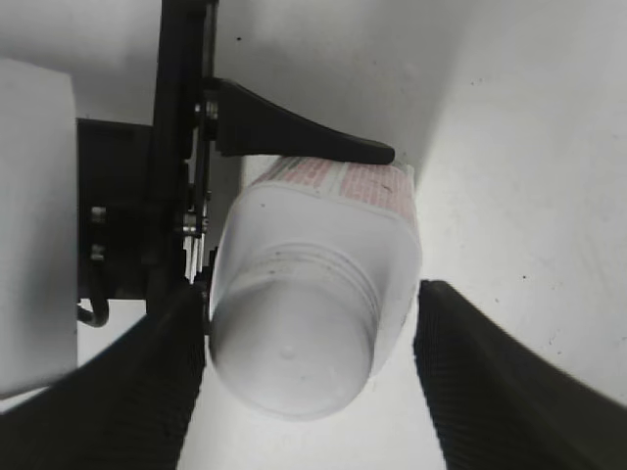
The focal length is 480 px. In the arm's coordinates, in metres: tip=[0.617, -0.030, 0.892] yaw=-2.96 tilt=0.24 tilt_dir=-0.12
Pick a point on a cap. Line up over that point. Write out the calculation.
Cap: pixel (291, 358)
Where the gripper would land: (311, 317)
Error right in the image: about -0.002 m
Error up in the image: about -0.003 m
Image right, in the arm's axes = (cos(yaw), sin(yaw)) = (cos(-2.96), sin(-2.96)) = (-0.984, -0.181)
Image up, in the arm's axes = (-sin(yaw), cos(yaw)) = (0.181, -0.984)
Move = error right * image right + error up * image up = -0.002 * (-0.984, -0.181) + (-0.003) * (0.181, -0.984) = (0.001, 0.003) m
New position = tip + move = (0.617, -0.030) + (0.001, 0.003) = (0.618, -0.027) m
Distance to move = sqrt(0.001^2 + 0.003^2) = 0.003 m
Lined up before moving (within 0.02 m)? 0.003 < 0.02, so yes
